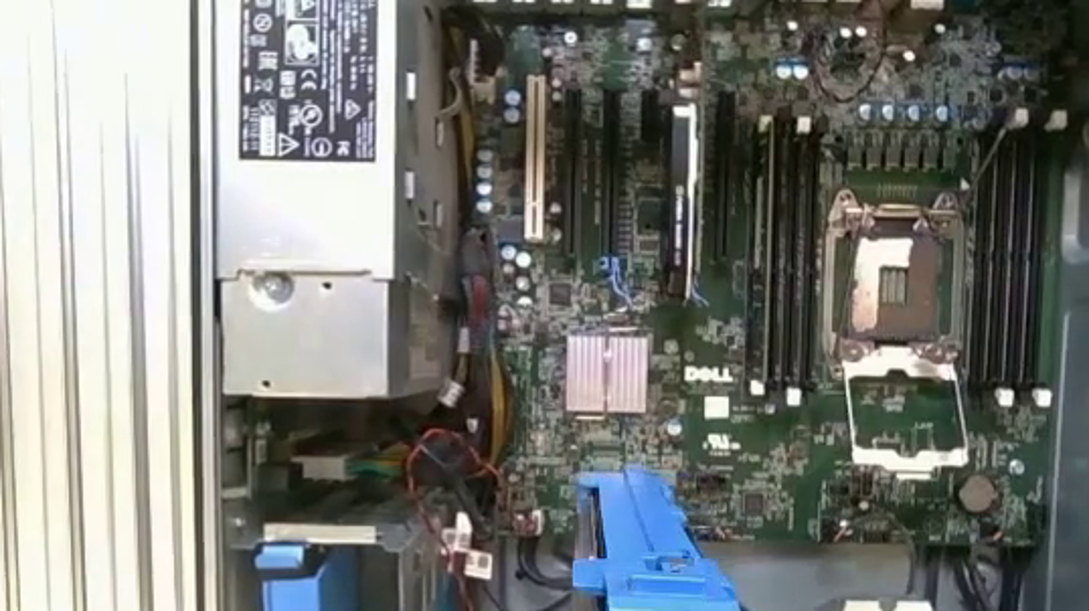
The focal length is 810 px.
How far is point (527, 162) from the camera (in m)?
0.42
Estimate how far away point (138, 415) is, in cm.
30.0
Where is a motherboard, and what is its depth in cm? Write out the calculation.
Position in the image: (772, 225)
Edges: (500, 264), (1057, 264)
Size in the image = 1057 - 500 = 557 px
Actual size ≈ 30.9 cm
Distance = focal length * actual size / size in the image = 810 * 30.9 / 557 = 44.9 cm
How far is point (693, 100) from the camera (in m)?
0.38
